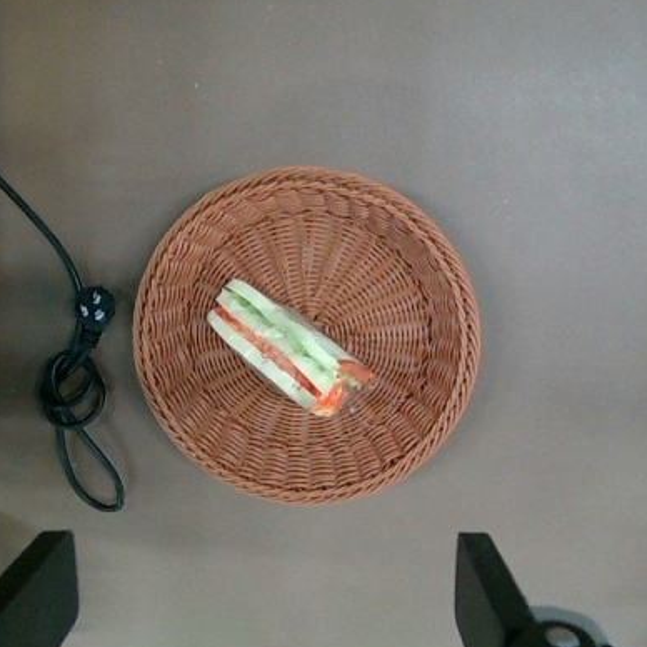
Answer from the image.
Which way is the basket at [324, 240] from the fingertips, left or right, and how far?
Right 0.7in
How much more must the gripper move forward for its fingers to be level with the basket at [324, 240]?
16.4in
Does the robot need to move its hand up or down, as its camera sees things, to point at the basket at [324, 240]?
Up
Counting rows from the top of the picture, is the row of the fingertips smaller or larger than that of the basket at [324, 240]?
Larger
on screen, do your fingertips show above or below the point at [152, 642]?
Above
